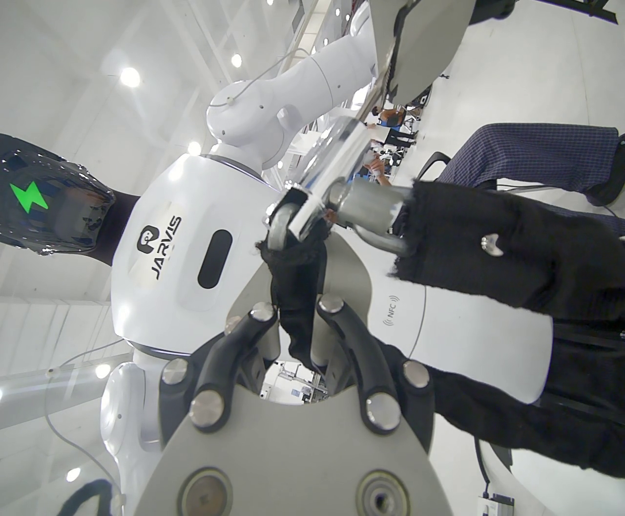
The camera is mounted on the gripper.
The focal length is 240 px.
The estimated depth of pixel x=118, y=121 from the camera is 3.05 m.
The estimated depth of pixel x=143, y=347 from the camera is 0.30 m.
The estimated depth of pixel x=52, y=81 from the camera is 2.32 m.
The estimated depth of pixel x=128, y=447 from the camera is 0.28 m.
